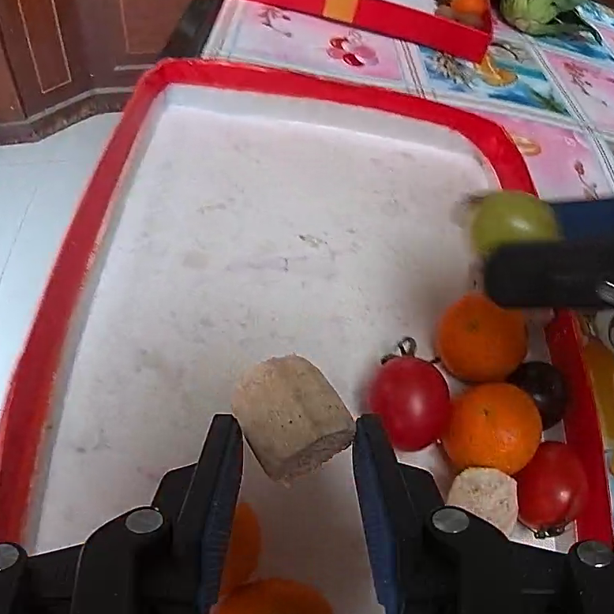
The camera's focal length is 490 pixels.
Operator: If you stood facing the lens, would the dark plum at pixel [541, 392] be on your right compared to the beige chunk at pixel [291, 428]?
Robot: No.
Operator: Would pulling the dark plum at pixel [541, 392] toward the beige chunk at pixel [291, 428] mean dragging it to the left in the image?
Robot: Yes.
